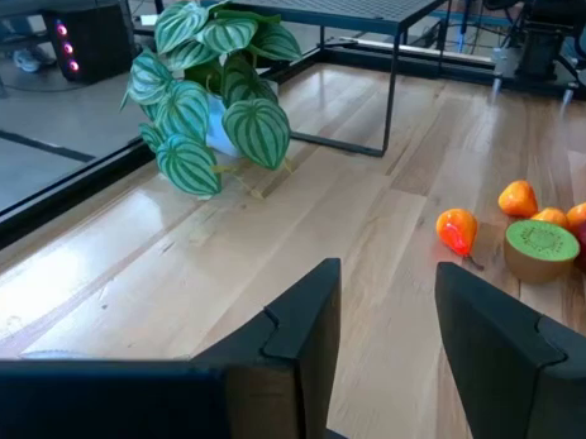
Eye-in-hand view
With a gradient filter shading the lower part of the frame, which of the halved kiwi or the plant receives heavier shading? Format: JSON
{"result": "the halved kiwi"}
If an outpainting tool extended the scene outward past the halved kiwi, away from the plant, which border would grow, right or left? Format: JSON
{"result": "right"}
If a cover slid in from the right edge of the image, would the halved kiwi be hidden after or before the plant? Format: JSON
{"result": "before"}
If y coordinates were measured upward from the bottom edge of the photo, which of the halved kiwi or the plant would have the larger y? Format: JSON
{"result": "the plant"}
